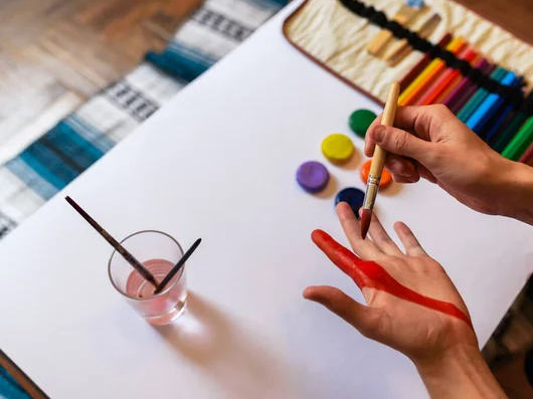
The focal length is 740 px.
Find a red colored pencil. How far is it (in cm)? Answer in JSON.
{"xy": [445, 80], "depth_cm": 85.4}
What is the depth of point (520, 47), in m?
0.91
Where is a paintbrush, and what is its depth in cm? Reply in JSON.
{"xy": [378, 165], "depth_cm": 70.5}
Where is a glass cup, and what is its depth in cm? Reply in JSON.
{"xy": [159, 266], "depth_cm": 70.9}
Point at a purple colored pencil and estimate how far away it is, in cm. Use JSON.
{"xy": [466, 88], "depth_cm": 85.6}
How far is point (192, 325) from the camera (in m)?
0.70
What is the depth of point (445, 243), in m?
0.76
